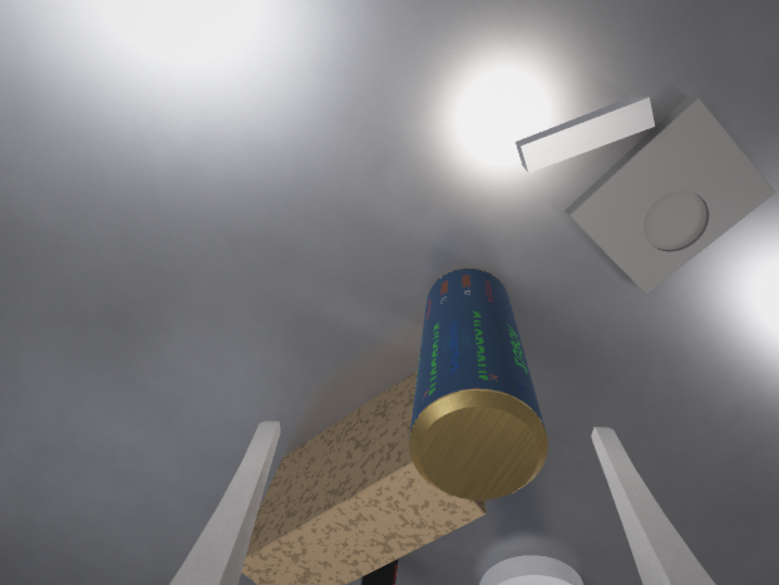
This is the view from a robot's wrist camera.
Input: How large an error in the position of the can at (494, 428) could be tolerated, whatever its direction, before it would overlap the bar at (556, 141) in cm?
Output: 6.5 centimeters
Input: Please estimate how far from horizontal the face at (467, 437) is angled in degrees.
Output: 0 degrees
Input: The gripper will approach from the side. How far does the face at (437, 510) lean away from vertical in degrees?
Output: 90 degrees
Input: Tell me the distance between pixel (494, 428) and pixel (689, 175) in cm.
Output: 18.0 centimeters
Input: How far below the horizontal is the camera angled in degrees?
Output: 65 degrees
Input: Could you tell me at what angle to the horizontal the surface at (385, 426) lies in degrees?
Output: 90 degrees
